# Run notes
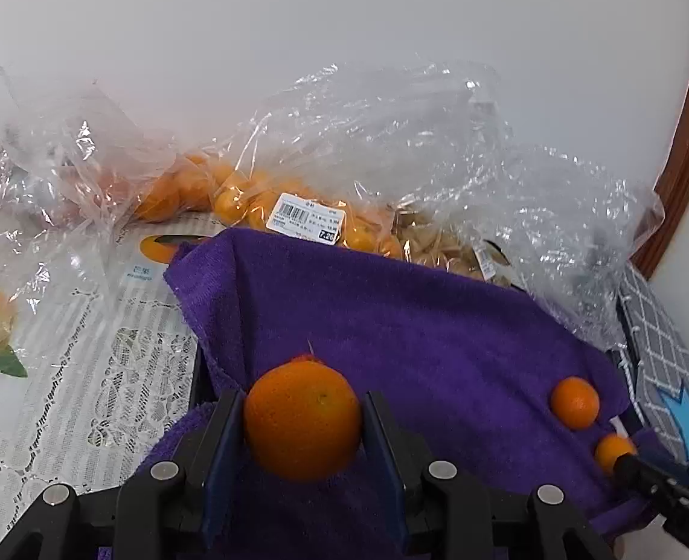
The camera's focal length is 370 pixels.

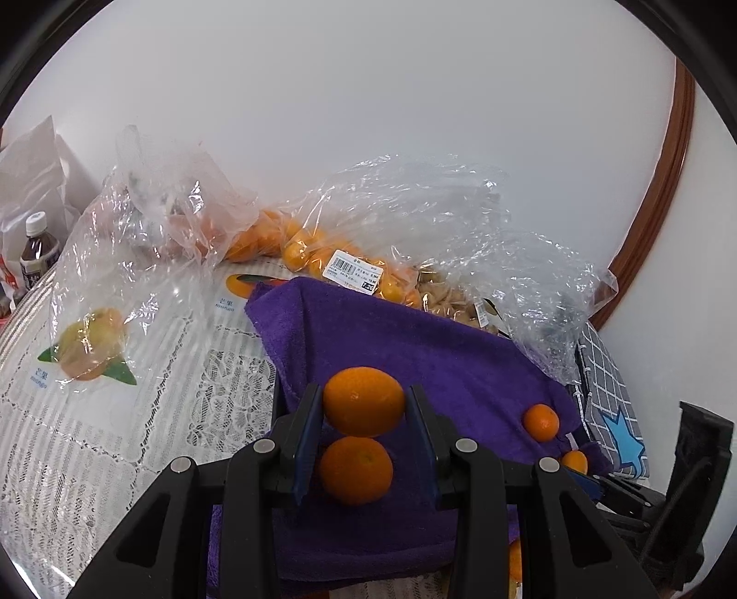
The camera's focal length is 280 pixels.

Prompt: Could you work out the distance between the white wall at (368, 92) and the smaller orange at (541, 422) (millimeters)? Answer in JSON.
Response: {"estimate_mm": 428}

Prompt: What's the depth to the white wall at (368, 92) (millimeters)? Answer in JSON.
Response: {"estimate_mm": 274}

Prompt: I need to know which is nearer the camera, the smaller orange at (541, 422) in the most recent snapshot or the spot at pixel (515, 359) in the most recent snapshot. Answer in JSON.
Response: {"estimate": "smaller orange at (541, 422) in the most recent snapshot"}

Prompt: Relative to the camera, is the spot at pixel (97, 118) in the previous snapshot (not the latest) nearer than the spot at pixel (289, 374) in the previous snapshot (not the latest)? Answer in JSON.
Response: {"estimate": false}

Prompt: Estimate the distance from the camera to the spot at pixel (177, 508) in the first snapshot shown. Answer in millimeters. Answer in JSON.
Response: {"estimate_mm": 63}

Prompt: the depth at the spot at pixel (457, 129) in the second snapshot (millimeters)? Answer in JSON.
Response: {"estimate_mm": 316}

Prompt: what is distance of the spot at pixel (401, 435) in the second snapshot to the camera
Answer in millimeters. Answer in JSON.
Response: {"estimate_mm": 188}

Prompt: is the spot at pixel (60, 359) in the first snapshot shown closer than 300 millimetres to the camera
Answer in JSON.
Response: {"estimate": true}

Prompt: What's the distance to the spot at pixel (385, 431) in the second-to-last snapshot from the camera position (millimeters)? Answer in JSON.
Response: {"estimate_mm": 95}

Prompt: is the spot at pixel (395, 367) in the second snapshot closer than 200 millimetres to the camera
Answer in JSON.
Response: {"estimate": false}

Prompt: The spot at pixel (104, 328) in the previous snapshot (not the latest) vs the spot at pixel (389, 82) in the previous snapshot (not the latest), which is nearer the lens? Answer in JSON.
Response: {"estimate": "spot at pixel (104, 328) in the previous snapshot (not the latest)"}

